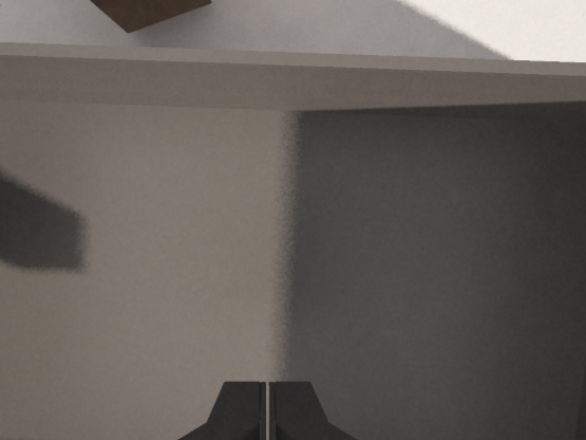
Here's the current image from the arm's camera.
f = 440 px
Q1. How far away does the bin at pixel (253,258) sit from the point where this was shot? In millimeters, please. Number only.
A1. 158

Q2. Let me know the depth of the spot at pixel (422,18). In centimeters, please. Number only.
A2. 15.3

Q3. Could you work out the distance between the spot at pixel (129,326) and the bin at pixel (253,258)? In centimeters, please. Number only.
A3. 5.3

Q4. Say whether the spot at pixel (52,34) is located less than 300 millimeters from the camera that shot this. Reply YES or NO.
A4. YES

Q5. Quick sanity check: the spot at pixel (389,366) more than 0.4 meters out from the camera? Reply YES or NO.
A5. NO

